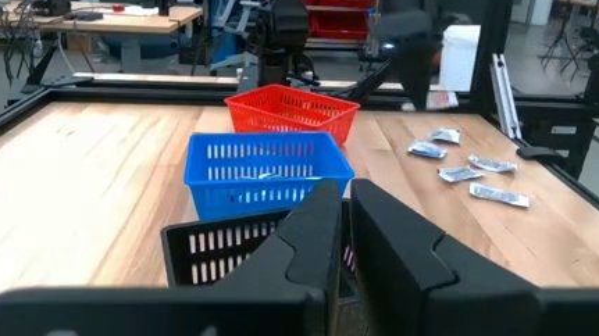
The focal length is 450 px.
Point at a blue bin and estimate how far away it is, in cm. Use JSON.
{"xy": [230, 163], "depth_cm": 48.6}
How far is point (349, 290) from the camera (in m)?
0.34
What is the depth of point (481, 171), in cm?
57.0
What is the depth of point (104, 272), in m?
0.36
